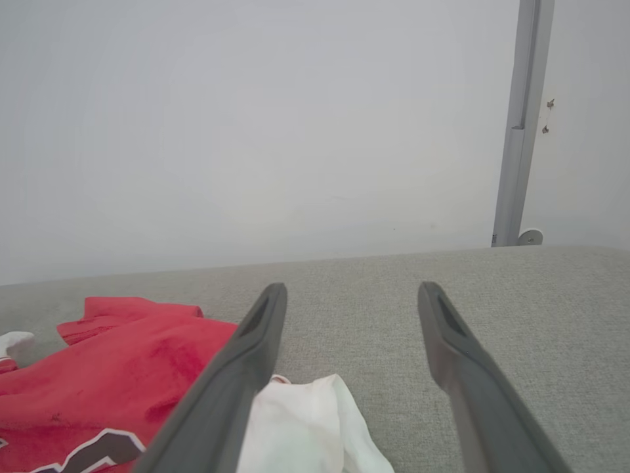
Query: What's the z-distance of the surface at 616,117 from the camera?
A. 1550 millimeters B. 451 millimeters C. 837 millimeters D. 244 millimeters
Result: B. 451 millimeters
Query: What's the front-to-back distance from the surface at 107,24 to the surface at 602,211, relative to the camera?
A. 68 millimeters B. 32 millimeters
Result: A. 68 millimeters
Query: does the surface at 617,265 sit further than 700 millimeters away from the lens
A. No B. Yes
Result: A. No
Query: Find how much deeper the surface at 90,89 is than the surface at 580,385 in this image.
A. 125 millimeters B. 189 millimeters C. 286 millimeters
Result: C. 286 millimeters
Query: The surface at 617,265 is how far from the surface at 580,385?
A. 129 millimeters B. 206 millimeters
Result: B. 206 millimeters
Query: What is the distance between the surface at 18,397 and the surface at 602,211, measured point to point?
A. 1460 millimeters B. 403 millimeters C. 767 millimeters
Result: C. 767 millimeters
